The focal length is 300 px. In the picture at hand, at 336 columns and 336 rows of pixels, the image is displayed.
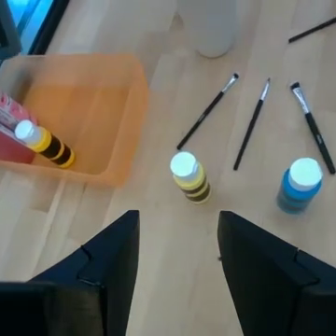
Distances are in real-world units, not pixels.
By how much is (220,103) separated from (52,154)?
24.9 centimetres

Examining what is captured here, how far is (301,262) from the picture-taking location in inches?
2.73

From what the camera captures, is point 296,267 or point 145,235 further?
point 145,235

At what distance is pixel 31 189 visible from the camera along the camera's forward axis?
0.46 meters

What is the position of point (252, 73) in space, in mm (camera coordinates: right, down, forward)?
(120, -134, 439)

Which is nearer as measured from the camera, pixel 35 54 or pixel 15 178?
pixel 15 178

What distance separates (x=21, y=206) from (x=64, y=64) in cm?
23.6

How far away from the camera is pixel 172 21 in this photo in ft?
1.69

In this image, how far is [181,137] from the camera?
0.43m

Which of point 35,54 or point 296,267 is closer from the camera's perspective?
point 296,267

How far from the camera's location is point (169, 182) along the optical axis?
412 mm

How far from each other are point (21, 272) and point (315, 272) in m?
0.45

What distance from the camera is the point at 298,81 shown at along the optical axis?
0.42 meters

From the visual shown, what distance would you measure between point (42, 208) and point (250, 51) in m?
0.39

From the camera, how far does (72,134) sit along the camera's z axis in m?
0.48

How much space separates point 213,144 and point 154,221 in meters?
0.13

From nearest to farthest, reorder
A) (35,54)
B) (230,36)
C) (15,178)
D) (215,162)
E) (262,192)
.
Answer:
1. (262,192)
2. (215,162)
3. (230,36)
4. (15,178)
5. (35,54)

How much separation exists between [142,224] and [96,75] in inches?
10.25

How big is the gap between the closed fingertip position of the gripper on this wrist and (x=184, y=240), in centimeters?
27.9

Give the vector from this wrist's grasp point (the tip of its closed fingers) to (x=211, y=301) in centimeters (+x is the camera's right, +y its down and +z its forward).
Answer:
(4.6, 13.2, 23.7)

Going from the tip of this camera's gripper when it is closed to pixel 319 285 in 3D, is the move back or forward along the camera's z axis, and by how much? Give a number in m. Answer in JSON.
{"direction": "back", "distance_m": 0.051}

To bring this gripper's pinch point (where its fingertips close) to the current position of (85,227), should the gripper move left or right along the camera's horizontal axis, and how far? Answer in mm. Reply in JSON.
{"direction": "left", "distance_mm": 121}

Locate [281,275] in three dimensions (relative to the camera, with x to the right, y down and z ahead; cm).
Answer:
(2.4, 2.3, 6.5)

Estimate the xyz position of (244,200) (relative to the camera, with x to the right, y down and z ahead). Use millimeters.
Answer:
(94, 41, 378)

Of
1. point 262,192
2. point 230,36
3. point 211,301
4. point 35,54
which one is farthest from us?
point 35,54

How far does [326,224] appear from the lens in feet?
1.14

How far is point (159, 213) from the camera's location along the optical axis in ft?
1.31
